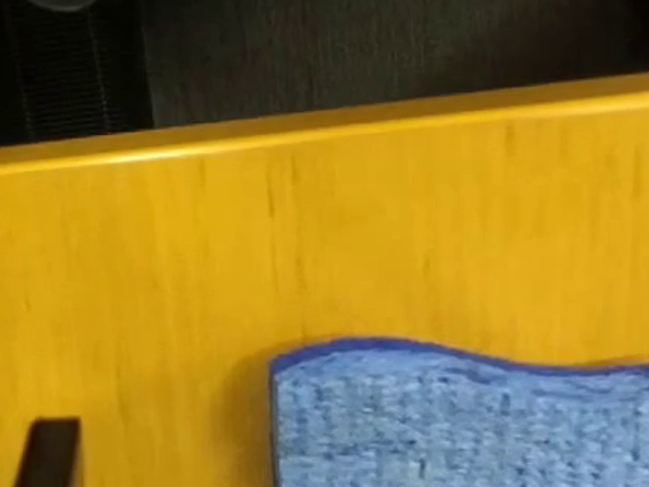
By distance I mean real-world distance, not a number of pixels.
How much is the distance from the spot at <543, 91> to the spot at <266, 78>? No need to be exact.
That's roughly 0.84 metres.

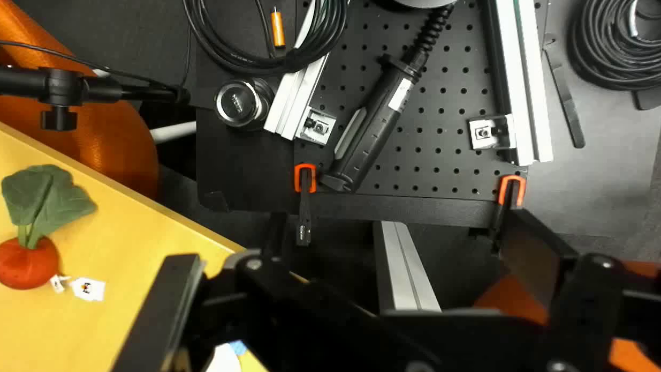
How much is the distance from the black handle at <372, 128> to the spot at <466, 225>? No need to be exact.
That's roughly 0.20 metres.

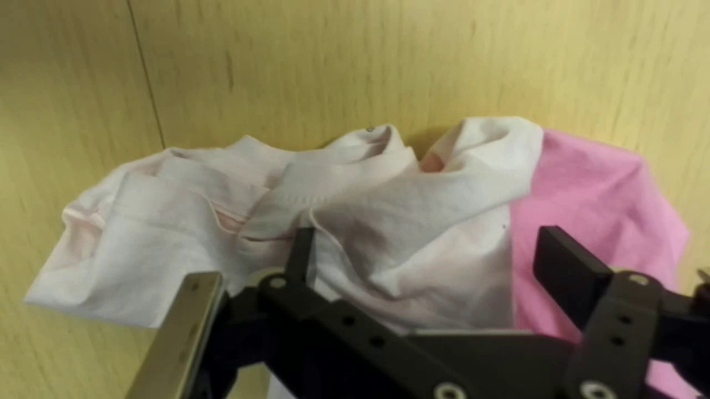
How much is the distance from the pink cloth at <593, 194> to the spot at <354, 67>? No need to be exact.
That's roughly 0.14 metres.

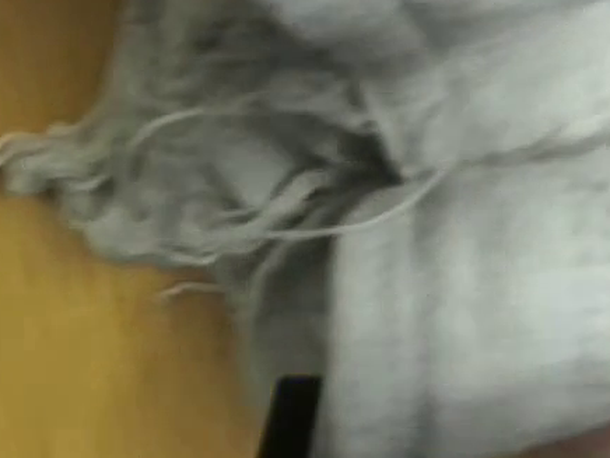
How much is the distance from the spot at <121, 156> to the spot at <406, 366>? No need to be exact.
That's roughly 0.08 metres.

